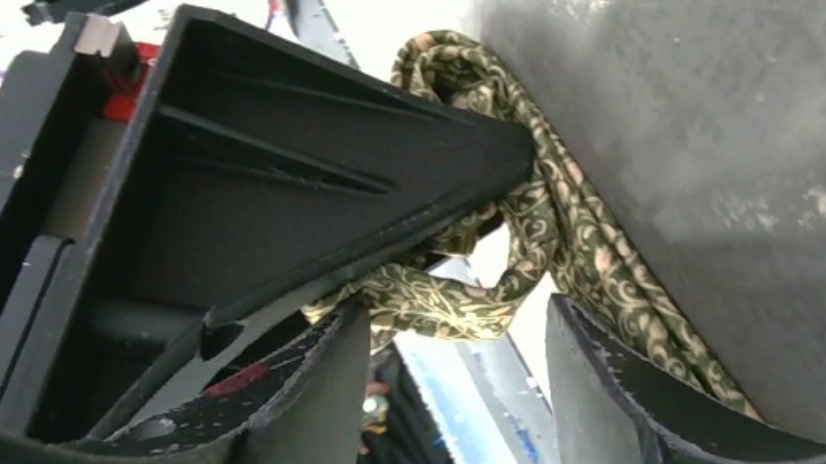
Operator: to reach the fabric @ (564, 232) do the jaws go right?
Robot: yes
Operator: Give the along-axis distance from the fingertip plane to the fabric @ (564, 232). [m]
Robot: Estimated 0.008 meters.
